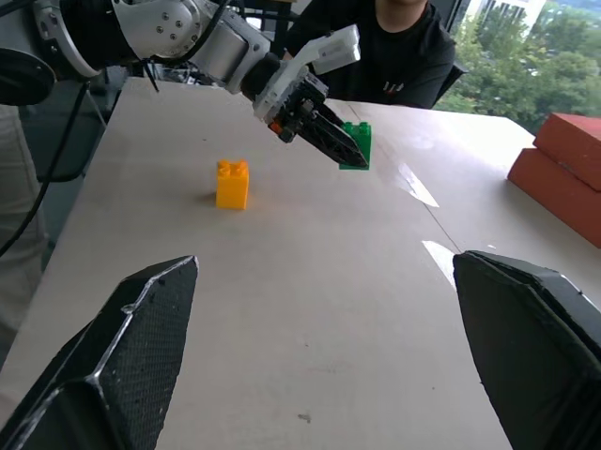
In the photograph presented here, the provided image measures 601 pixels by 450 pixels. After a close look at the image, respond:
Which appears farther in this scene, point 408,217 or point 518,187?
point 518,187

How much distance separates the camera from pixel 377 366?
269 millimetres

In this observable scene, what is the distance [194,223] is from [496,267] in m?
0.314

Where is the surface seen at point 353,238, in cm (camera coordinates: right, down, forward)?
(6.0, 1.4, 38.4)

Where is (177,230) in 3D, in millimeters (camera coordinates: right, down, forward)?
(-113, 5, 351)

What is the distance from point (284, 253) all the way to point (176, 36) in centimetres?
21.4

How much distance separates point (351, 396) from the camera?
0.248 meters

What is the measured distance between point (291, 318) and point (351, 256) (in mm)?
101

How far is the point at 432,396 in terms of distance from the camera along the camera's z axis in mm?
256

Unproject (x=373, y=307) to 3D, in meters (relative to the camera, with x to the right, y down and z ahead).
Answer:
(0.067, 0.070, 0.316)

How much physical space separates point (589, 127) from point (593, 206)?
0.120 metres

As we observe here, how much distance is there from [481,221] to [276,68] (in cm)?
31.1

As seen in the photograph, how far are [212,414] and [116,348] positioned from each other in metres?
0.190

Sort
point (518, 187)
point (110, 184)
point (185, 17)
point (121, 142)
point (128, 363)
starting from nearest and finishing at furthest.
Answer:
point (128, 363) < point (185, 17) < point (110, 184) < point (121, 142) < point (518, 187)

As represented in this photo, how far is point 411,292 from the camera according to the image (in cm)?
33.8

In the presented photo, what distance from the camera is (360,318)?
303 mm

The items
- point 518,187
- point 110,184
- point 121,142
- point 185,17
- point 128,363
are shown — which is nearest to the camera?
point 128,363

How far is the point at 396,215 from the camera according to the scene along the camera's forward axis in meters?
0.437

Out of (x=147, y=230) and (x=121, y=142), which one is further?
(x=121, y=142)

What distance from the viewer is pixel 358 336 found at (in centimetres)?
28.8

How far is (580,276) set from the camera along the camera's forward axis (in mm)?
405

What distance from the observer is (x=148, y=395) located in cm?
7.0
